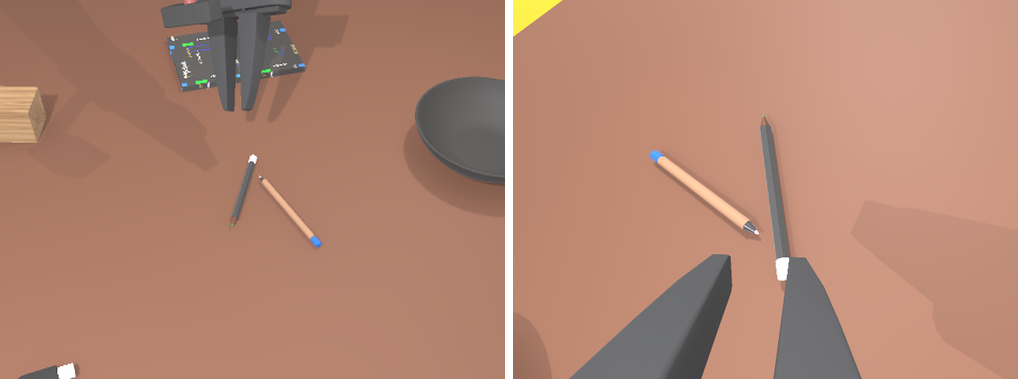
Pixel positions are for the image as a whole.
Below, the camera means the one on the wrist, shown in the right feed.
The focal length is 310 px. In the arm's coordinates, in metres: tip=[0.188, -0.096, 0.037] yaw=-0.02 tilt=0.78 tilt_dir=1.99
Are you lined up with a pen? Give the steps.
Pen: at (705, 193)
Going straight down, the gripper lands at: (824, 283)
Offset right in the picture ≈ -0.088 m
Offset up in the picture ≈ 0.058 m
Picture right, in the arm's axes = (cos(yaw), sin(yaw)) = (cos(-0.02), sin(-0.02)) = (1.000, -0.020)
Picture up, in the arm's axes = (-sin(yaw), cos(yaw)) = (0.020, 1.000)
Move = offset right * picture right + offset up * picture up = -0.088 * (1.000, -0.020) + 0.058 * (0.020, 1.000) = (-0.087, 0.060) m
New position = tip + move = (0.188, -0.096) + (-0.087, 0.060) = (0.101, -0.036) m
Distance to move = sqrt((-0.087)^2 + 0.060^2) = 0.106 m
Lined up (within 0.02 m)? 0.106 >= 0.02, so no
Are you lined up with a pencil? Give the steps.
Pencil: at (774, 200)
Going straight down, the gripper lands at: (824, 283)
Offset right in the picture ≈ -0.032 m
Offset up in the picture ≈ 0.048 m
Picture right, in the arm's axes = (cos(yaw), sin(yaw)) = (cos(-0.02), sin(-0.02)) = (1.000, -0.020)
Picture up, in the arm's axes = (-sin(yaw), cos(yaw)) = (0.020, 1.000)
Move = offset right * picture right + offset up * picture up = -0.032 * (1.000, -0.020) + 0.048 * (0.020, 1.000) = (-0.031, 0.049) m
New position = tip + move = (0.188, -0.096) + (-0.031, 0.049) = (0.157, -0.047) m
Distance to move = sqrt((-0.031)^2 + 0.049^2) = 0.058 m
Lined up (within 0.02 m)? 0.058 >= 0.02, so no
